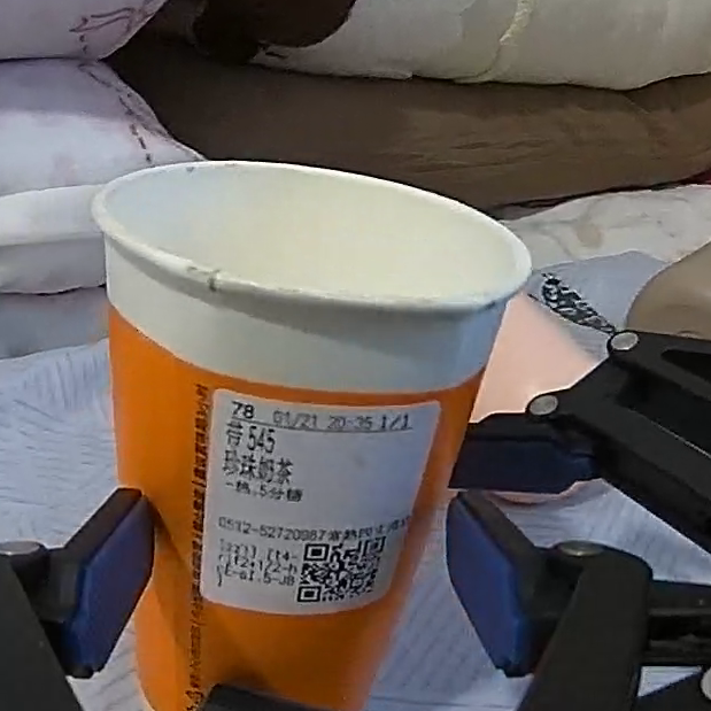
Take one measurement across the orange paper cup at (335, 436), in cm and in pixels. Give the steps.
Physical size: about 6.2 cm
Endpoints: (118, 458), (467, 424)
Apparent size = sqrt((467 - 118)^2 + (458 - 424)^2) = 351 px
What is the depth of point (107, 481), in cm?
29.7
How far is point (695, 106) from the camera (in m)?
0.703
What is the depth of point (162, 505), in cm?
14.7
